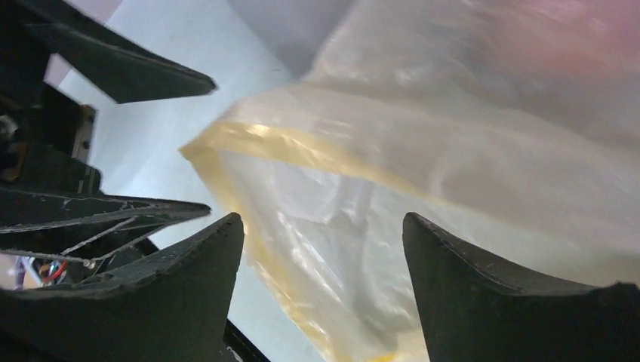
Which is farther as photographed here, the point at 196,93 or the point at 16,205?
the point at 196,93

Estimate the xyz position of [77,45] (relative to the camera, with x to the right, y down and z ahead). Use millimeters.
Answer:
(-142, -78, 186)

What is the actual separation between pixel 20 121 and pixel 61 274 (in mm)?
315

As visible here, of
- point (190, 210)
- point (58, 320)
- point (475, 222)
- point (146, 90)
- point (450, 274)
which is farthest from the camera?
point (475, 222)

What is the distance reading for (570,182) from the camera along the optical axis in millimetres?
266

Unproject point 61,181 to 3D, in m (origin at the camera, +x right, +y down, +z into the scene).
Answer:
(-0.154, 0.000, 0.189)

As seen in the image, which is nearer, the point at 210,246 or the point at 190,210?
the point at 210,246

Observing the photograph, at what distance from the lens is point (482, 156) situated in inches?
11.70

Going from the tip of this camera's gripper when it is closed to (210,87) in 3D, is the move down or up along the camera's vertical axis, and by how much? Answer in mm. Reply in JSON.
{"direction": "up", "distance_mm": 81}

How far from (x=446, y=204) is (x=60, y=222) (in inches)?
10.91

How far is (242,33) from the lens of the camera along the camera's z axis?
44.7 cm

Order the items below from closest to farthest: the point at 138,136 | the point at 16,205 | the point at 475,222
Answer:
1. the point at 16,205
2. the point at 475,222
3. the point at 138,136

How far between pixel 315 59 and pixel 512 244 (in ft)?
0.937

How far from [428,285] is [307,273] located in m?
0.220

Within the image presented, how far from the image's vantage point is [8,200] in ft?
0.468

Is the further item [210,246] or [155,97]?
[155,97]

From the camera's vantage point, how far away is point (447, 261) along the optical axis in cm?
9.5

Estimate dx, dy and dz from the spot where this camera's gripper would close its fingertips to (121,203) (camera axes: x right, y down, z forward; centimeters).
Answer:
(-10.3, -0.5, 1.8)

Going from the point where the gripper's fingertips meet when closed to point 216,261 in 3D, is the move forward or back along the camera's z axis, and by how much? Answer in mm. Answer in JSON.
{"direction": "back", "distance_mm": 37}

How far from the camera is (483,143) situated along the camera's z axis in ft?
0.986

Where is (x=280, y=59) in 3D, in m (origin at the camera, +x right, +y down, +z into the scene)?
(-0.054, -0.155, 0.411)

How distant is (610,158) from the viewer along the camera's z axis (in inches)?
10.28

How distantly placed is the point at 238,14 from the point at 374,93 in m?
0.250

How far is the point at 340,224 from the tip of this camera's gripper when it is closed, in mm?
177

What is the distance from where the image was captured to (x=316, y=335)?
0.294 metres

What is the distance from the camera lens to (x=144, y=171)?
431 millimetres
